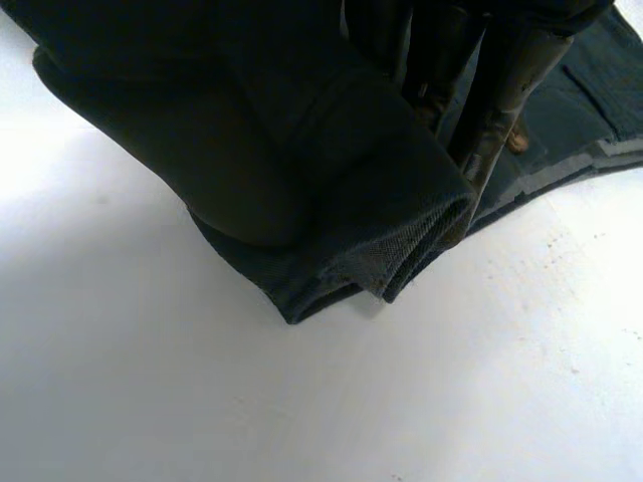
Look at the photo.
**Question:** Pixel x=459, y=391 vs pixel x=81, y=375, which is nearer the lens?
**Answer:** pixel x=81, y=375

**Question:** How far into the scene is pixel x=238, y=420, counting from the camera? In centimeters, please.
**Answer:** 11.7

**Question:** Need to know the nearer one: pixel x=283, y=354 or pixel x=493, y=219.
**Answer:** pixel x=283, y=354

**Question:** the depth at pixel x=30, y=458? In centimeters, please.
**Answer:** 10.3

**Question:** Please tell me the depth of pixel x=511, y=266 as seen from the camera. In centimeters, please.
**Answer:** 16.5

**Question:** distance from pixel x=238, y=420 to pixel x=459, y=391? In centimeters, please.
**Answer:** 7.6

